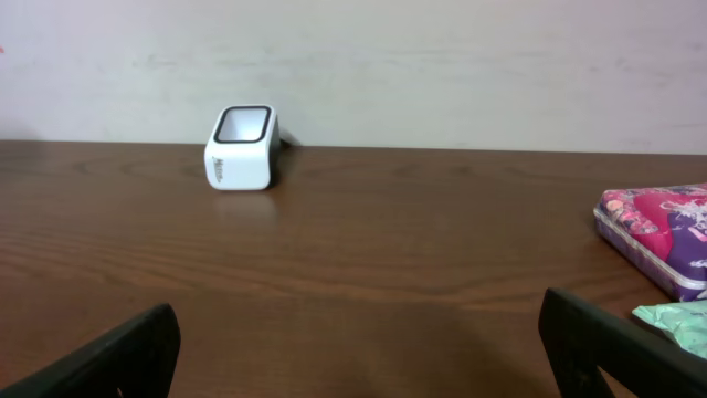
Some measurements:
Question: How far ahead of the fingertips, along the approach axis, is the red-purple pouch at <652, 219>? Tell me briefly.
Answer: Roughly 22.2 cm ahead of the tips.

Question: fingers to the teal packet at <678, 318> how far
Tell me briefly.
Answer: Looks like 31.2 cm.

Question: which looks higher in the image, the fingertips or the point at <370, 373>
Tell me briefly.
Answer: The fingertips are higher in the image.

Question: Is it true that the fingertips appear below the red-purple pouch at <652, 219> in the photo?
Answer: Yes.

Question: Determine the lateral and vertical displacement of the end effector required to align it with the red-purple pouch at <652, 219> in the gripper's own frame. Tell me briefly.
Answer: Move the gripper 27.9 cm right and 8.4 cm down.

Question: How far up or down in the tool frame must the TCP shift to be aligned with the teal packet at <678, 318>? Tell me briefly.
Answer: It's 12.6 cm down in the gripper's frame.

